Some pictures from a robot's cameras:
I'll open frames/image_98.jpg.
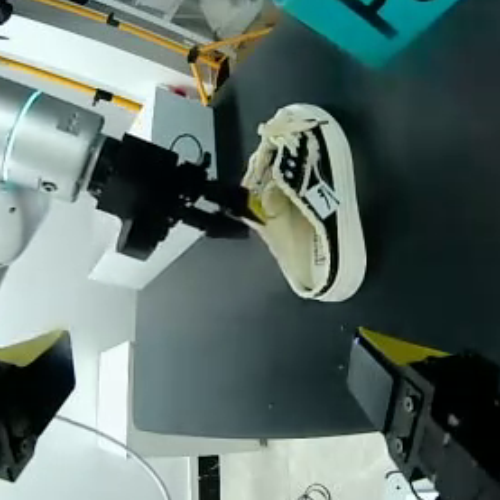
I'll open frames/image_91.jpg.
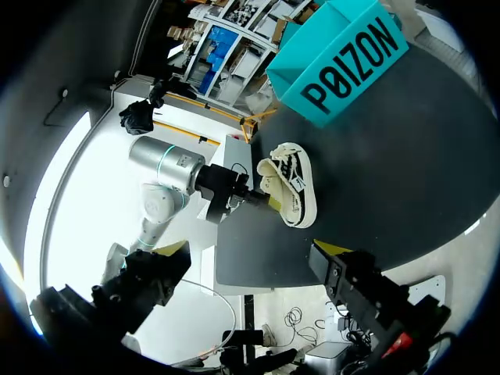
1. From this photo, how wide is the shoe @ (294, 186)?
12.6 cm
